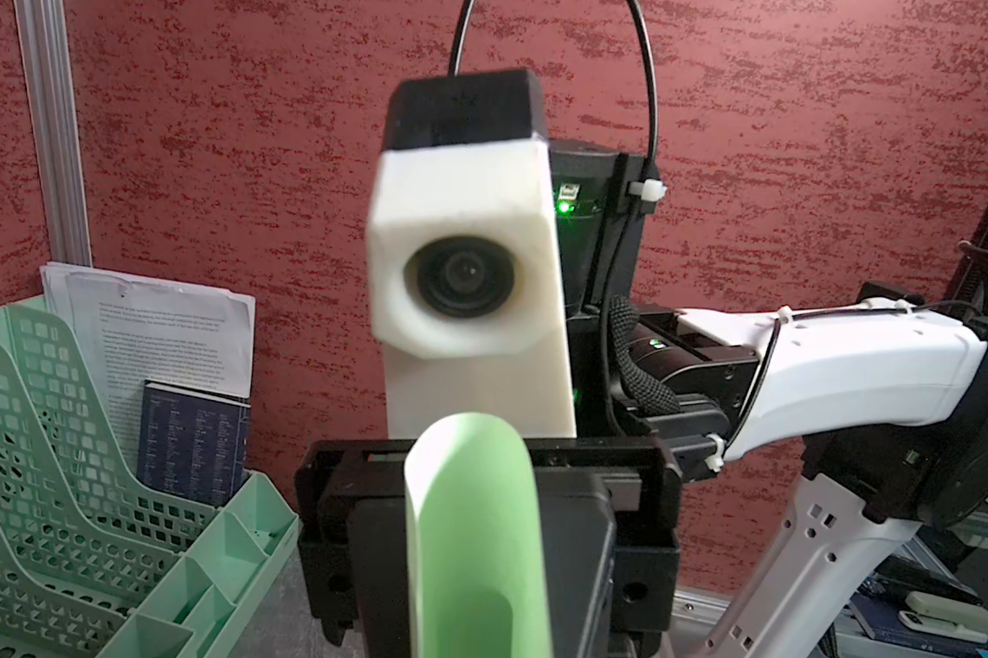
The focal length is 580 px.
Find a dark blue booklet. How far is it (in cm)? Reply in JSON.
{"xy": [196, 426], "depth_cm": 70.9}
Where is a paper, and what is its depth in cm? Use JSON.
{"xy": [173, 332], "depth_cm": 70.1}
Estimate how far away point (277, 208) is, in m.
0.691
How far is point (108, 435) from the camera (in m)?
0.676
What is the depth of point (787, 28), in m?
0.551
